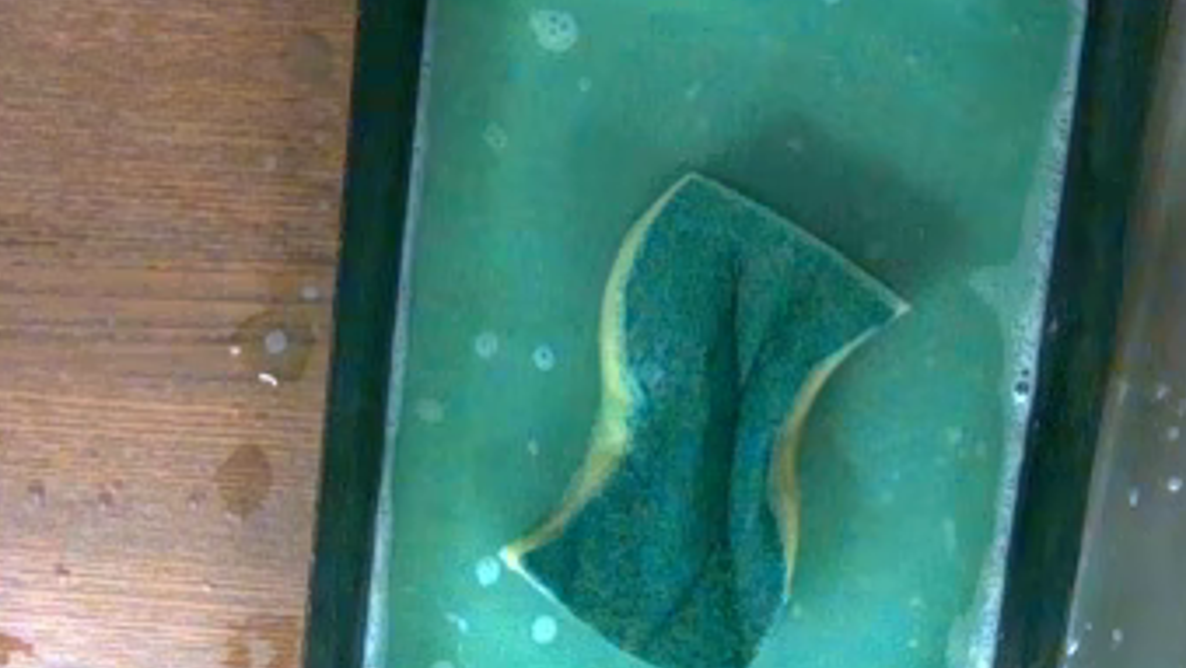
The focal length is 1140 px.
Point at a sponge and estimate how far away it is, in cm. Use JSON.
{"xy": [743, 306], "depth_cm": 28.4}
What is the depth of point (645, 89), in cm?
30.1
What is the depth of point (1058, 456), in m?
0.31
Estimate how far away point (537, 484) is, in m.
0.31
